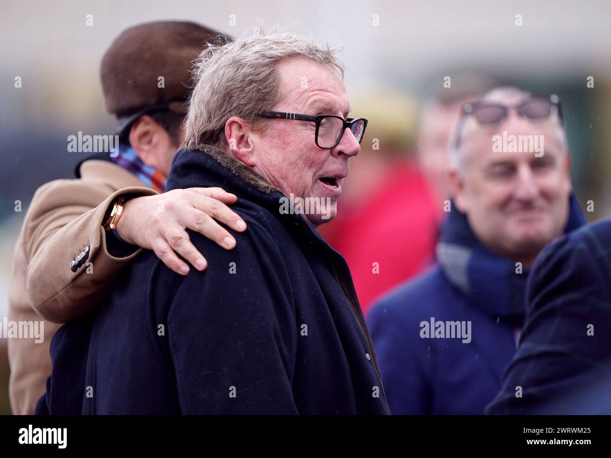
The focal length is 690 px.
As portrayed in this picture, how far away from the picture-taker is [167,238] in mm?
1551

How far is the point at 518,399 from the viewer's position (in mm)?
2387

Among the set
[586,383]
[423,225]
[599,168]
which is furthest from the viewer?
[599,168]

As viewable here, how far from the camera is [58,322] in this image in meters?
1.87

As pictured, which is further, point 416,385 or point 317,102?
point 416,385

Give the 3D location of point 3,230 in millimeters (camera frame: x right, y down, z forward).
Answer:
(-1822, 9, 4158)

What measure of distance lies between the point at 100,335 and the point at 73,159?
3064 millimetres

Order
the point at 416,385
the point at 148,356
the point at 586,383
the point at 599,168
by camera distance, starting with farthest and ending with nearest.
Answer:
the point at 599,168 → the point at 416,385 → the point at 586,383 → the point at 148,356

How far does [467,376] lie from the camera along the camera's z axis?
299 centimetres

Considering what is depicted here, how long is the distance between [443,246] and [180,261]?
2077 mm

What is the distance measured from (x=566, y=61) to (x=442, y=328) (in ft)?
8.70

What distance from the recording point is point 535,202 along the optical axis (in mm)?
3241

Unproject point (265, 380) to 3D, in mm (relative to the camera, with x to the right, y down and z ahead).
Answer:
(-84, 318, 1447)

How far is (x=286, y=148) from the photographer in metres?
1.79

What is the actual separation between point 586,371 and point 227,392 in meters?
1.45

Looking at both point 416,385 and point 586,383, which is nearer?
point 586,383

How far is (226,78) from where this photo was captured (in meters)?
1.82

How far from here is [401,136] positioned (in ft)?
14.6

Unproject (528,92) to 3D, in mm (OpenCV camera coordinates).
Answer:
(1424, -873, 4400)

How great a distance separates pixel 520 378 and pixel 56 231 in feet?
5.29

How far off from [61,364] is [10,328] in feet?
2.22

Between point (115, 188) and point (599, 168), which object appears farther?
point (599, 168)

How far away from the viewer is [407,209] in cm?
415
